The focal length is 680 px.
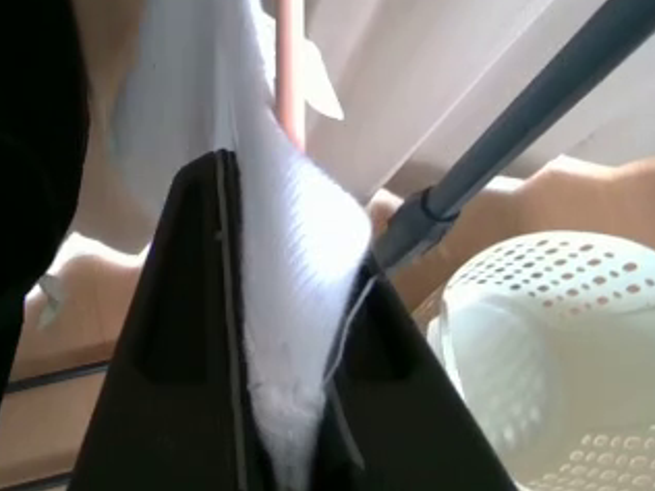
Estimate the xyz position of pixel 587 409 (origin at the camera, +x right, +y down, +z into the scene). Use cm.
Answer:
(42.5, 27.3, 124.2)

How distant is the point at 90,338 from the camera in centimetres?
115.0

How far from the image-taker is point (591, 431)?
1222 millimetres

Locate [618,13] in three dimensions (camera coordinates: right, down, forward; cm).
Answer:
(11.8, -9.6, 29.8)

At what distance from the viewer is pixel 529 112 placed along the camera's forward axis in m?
0.366

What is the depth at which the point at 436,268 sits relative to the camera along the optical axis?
1297 millimetres

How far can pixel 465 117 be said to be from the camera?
882 mm

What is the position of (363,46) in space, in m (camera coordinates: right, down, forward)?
(0.034, -0.200, 0.683)

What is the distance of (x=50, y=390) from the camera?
3.649 feet

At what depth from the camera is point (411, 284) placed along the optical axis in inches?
50.38

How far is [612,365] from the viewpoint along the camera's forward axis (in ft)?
3.953

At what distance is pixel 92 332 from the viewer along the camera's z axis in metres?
1.155
